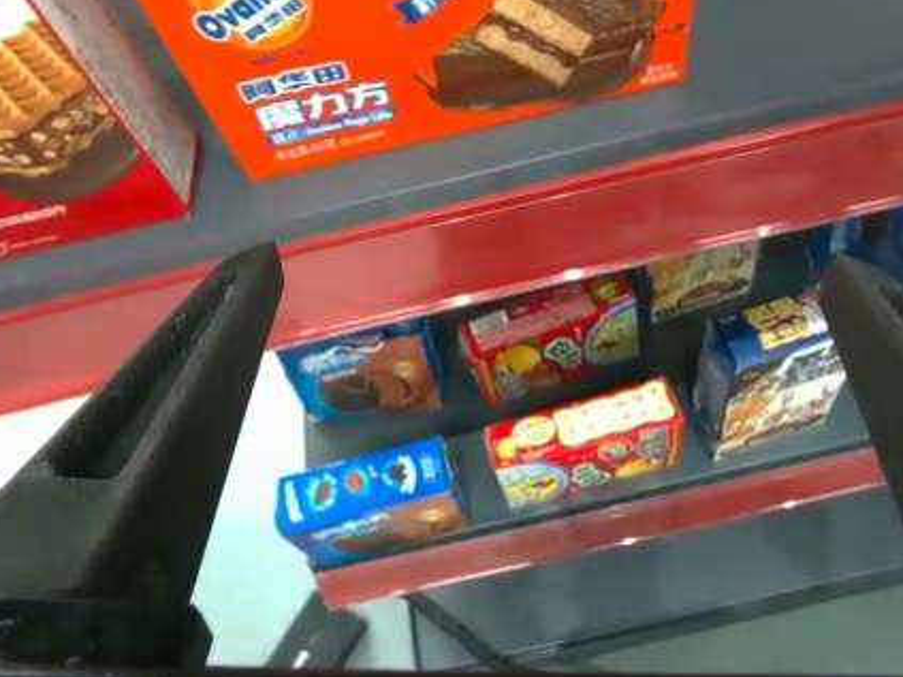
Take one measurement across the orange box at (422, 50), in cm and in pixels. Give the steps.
True span ≈ 17.2 cm
Endpoints: (171, 50), (686, 50)
Apparent span = 686 − 171 = 515 px
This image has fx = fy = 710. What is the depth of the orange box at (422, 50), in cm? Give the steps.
Depth = focal length × true span / apparent span = 710 × 17.2 / 515 = 23.7 cm
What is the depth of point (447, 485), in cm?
50.3
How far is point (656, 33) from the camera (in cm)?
24.1
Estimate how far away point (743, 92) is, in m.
0.257
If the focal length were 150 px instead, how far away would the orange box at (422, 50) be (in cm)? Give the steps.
Depth = focal length × true span / apparent span = 150 × 17.2 / 515 = 5.0 cm
